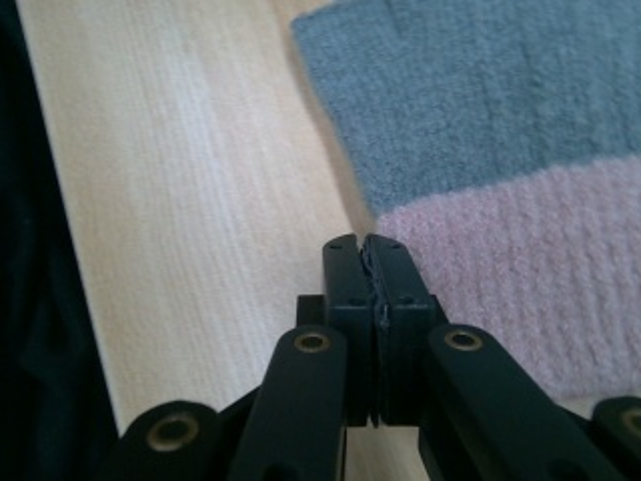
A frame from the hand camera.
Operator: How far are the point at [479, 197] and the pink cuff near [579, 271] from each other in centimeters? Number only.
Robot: 2.9
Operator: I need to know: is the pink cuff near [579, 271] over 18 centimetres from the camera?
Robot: no
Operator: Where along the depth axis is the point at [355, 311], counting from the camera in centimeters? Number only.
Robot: 7.3
